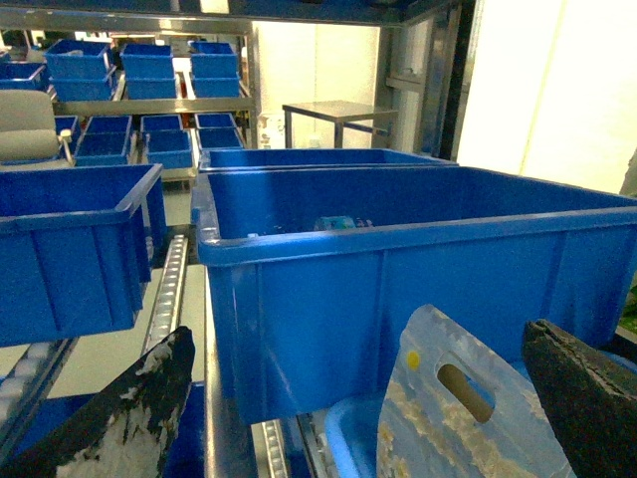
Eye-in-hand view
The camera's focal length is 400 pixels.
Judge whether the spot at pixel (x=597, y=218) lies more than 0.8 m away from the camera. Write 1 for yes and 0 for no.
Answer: 0
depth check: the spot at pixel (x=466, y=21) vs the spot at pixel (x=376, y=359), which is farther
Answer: The spot at pixel (x=466, y=21).
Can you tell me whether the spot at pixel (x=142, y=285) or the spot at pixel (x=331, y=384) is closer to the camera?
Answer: The spot at pixel (x=331, y=384).
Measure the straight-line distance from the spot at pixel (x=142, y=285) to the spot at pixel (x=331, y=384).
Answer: 0.430 m.
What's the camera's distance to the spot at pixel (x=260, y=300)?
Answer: 0.296 m.
